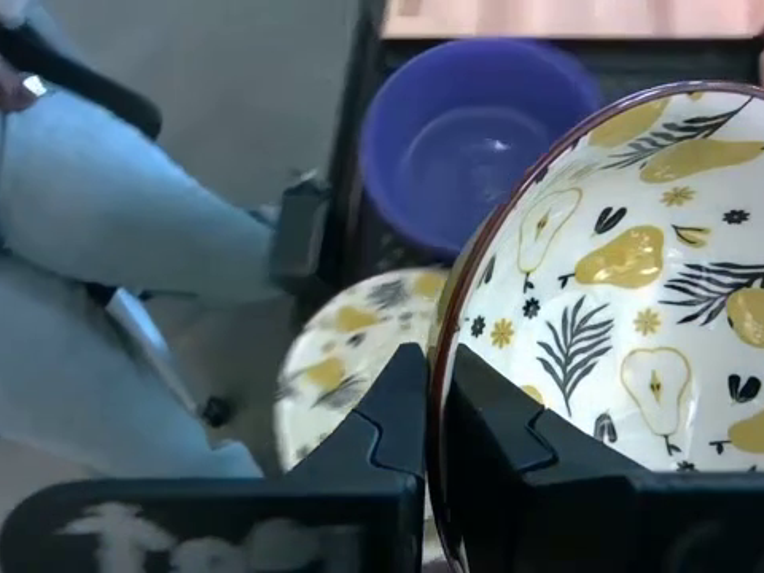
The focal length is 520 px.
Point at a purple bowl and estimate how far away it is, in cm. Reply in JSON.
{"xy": [471, 110], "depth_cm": 30.1}
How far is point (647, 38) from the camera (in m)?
0.32
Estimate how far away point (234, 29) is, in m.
1.39
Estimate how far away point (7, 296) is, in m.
0.57
